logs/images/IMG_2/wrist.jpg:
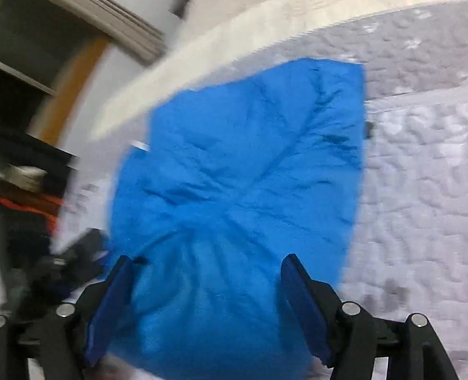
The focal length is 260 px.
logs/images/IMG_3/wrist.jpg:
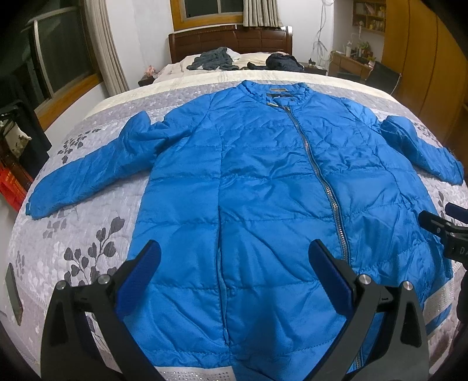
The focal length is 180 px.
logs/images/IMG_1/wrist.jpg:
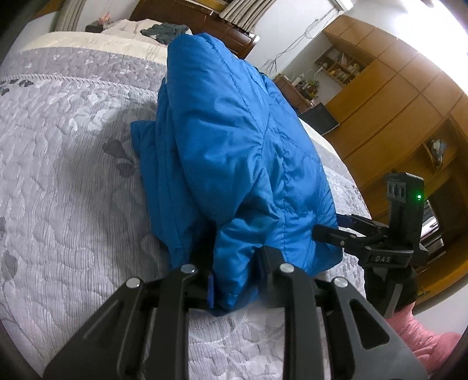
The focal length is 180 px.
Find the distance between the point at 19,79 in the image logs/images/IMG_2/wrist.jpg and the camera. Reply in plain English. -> It's 118.8cm away.
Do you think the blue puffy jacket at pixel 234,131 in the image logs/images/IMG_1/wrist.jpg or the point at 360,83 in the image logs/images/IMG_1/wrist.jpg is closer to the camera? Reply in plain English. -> That would be the blue puffy jacket at pixel 234,131 in the image logs/images/IMG_1/wrist.jpg.
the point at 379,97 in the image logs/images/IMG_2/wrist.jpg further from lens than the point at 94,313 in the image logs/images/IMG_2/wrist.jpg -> yes
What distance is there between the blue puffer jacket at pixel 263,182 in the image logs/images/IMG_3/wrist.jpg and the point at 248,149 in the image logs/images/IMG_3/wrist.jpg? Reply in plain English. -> It comes to 6.2cm.
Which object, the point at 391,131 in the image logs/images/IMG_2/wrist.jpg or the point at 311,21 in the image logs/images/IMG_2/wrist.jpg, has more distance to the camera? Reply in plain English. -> The point at 311,21 in the image logs/images/IMG_2/wrist.jpg lies farther out.
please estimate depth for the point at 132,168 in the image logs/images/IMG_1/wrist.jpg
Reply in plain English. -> Its depth is about 15.1cm.
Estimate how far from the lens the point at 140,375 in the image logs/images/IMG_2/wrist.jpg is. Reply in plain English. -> About 28.2cm from the camera.
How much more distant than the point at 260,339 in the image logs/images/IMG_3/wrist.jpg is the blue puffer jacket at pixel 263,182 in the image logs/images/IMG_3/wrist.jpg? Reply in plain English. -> Looks like 10.5cm.
